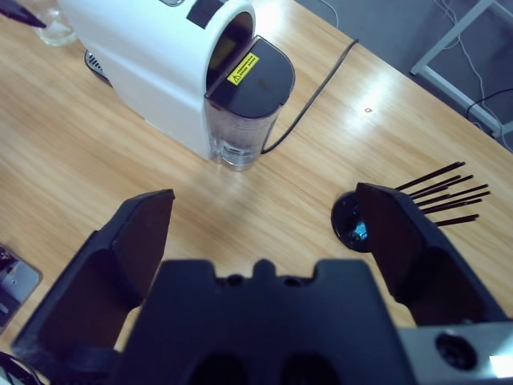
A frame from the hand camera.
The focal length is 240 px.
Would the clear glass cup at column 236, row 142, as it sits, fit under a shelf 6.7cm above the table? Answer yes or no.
no

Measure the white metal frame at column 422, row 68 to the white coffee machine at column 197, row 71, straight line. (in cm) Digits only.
186.0

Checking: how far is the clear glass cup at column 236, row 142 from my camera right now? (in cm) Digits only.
30.9

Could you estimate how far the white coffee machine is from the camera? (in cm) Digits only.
22.2

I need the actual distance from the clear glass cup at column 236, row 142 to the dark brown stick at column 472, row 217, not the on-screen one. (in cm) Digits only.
27.2

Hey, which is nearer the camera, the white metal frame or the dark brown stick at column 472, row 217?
dark brown stick

